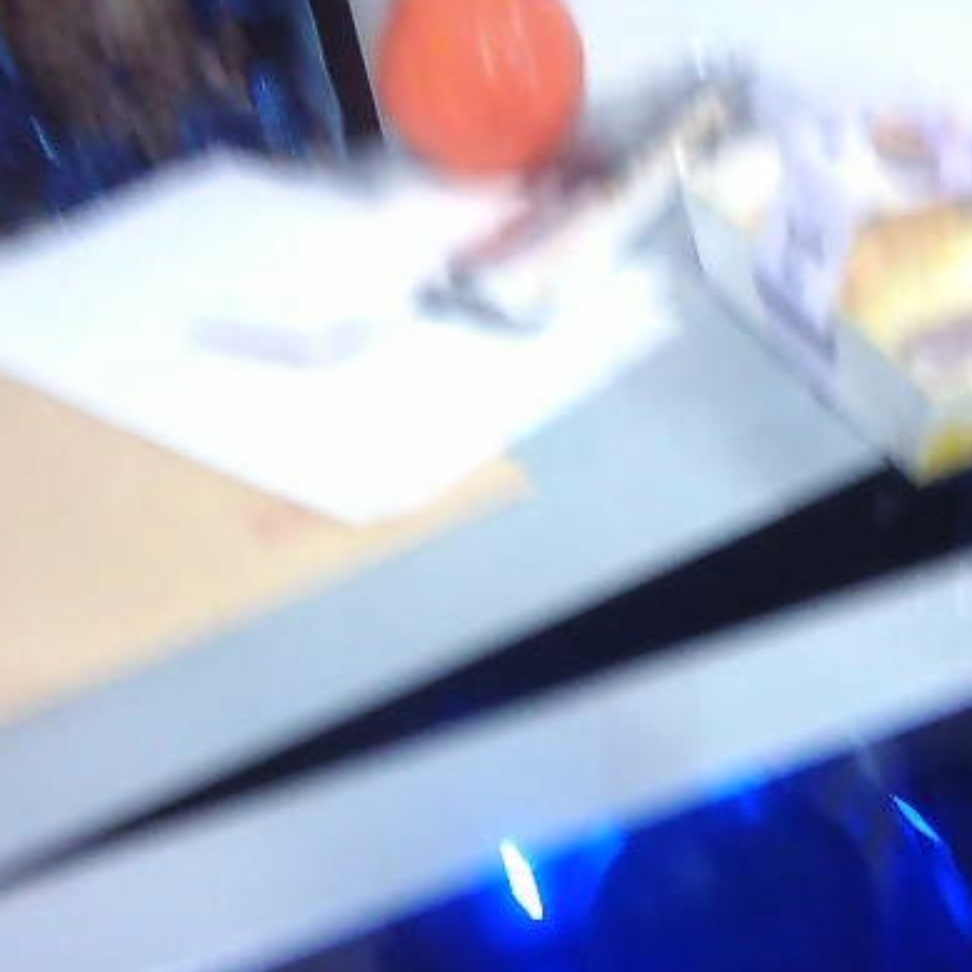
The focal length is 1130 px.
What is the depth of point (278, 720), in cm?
24.1
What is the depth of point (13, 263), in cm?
39.6
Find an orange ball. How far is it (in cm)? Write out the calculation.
Position in the image: (476, 71)
Endpoints: (378, 86), (585, 86)
Size in the image = 585 - 378 = 207 px
Physical size ≈ 7.5 cm
Depth = focal length · physical size / size in the image = 1130 · 7.5 / 207 = 40.9 cm
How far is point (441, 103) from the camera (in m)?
0.402
